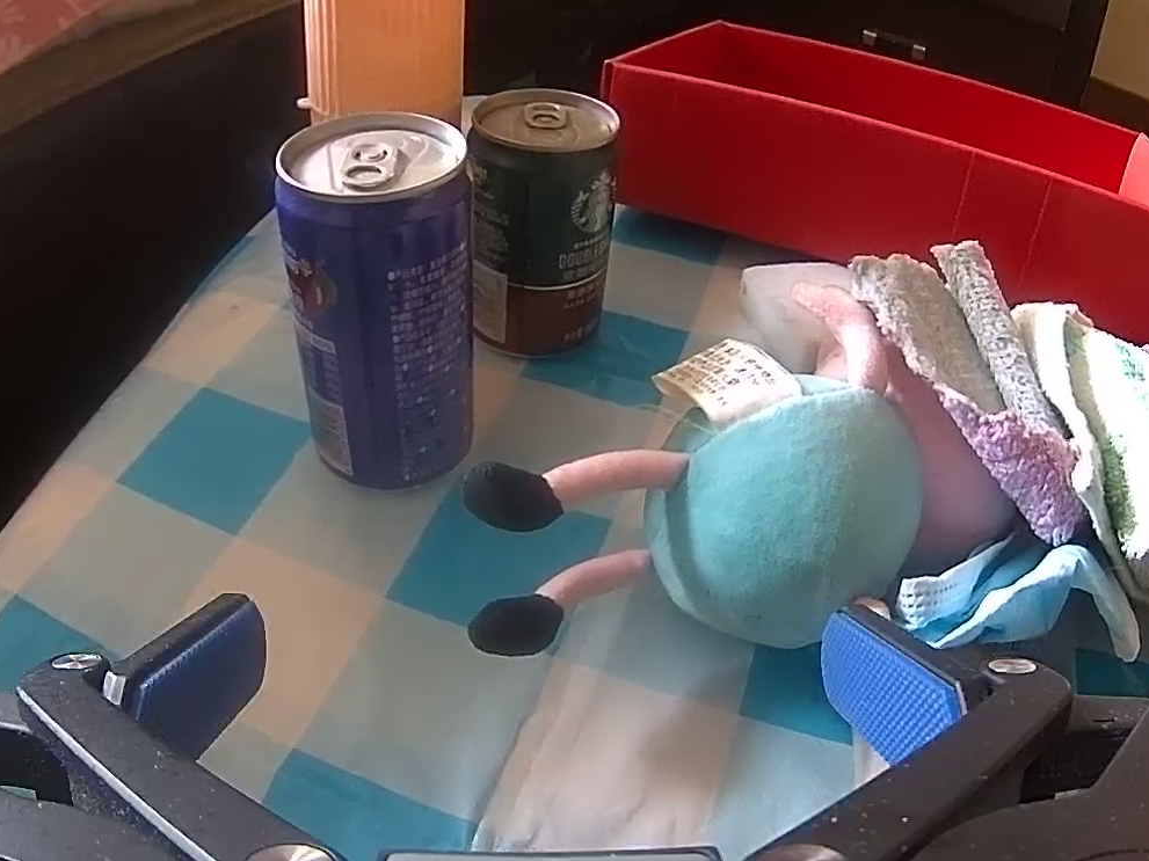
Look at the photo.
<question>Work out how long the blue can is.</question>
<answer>about 4.5 inches</answer>
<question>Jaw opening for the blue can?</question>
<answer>about 2.0 inches</answer>
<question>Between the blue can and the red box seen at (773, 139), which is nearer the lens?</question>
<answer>the blue can</answer>
